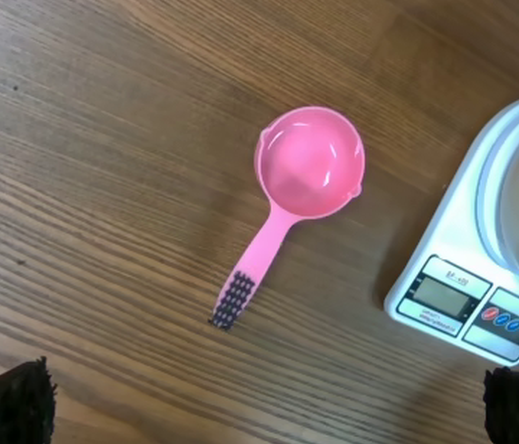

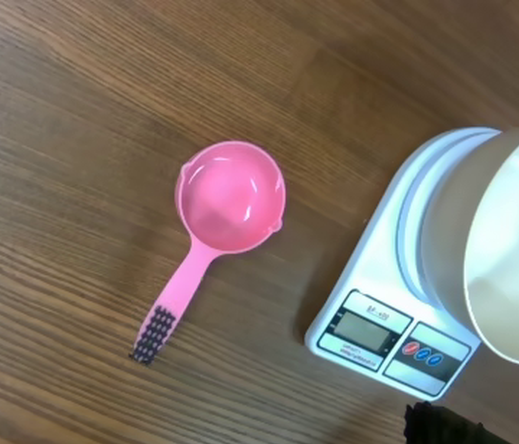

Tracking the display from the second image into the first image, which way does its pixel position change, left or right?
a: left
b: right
b
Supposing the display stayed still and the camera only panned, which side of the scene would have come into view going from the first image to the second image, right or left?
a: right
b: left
a
